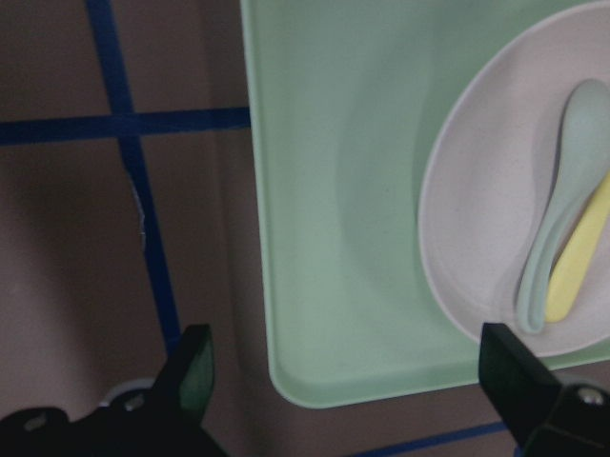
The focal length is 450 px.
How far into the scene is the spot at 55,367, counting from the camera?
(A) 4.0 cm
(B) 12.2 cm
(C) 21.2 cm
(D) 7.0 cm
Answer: C
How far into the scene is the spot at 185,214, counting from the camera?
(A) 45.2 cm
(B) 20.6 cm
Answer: B
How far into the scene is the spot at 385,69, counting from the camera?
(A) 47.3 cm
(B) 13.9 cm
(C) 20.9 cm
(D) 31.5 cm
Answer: C
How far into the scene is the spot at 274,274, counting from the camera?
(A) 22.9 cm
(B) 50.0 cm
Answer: A
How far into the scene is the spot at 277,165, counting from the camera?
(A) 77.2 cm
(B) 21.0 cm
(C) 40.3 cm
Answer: B
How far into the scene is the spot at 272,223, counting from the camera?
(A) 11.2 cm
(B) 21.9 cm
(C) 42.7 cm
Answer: B
